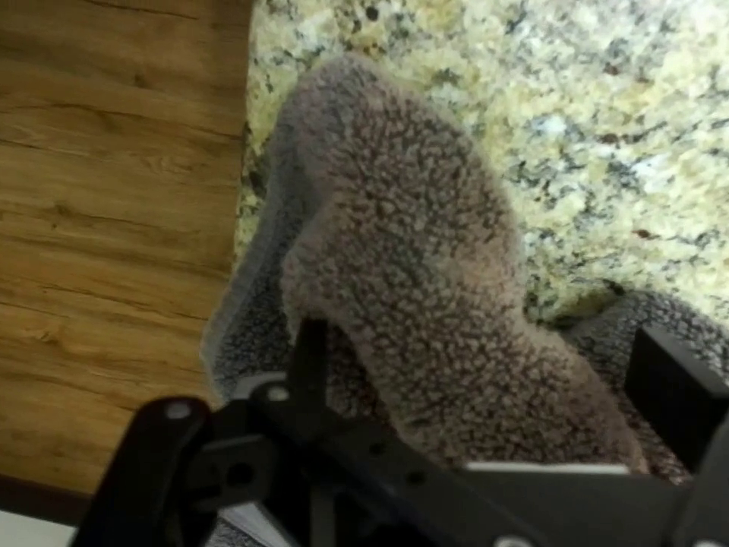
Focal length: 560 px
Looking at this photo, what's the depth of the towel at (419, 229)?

Its depth is about 5.5 inches.

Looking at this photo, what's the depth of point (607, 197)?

Its depth is about 7.6 inches.

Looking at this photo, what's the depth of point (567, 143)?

Its depth is about 7.3 inches.

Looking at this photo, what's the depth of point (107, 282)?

Its depth is about 51.5 inches.

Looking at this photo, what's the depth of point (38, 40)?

Its depth is about 42.4 inches.

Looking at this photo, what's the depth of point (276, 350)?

Its depth is about 7.6 inches.

